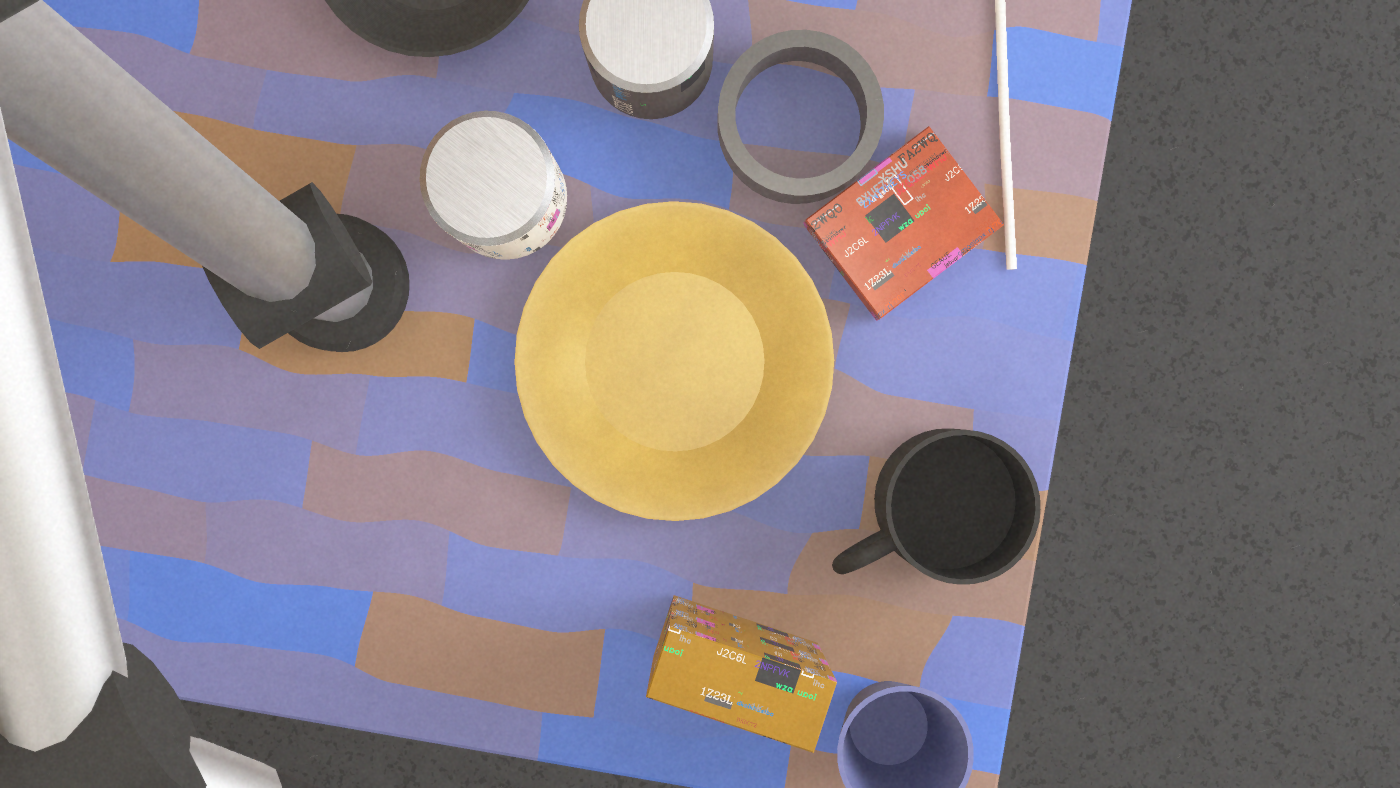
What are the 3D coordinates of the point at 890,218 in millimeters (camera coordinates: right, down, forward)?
(111, -103, 1183)

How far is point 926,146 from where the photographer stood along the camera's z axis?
1.18m

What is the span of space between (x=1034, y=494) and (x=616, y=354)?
0.26 meters

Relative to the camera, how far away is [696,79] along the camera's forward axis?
1.14 metres

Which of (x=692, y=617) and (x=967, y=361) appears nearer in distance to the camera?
(x=692, y=617)

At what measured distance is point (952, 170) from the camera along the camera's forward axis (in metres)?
1.18

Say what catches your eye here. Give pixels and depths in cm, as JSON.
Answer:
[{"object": "can", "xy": [648, 53], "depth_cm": 110.1}]

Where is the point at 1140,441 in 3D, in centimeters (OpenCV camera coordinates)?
(40.7, 4.4, 186.8)

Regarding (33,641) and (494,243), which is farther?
(494,243)

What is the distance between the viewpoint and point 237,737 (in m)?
1.87

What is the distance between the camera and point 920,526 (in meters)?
1.21

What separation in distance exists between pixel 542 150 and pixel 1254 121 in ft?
3.22

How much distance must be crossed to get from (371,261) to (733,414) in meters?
0.23

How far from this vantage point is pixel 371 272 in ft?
3.85

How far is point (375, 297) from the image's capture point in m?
1.18

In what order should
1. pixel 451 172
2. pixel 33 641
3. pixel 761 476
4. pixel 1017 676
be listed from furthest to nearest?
pixel 1017 676 > pixel 761 476 > pixel 451 172 > pixel 33 641

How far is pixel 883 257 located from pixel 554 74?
0.23 meters

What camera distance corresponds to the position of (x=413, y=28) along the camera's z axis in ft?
3.94
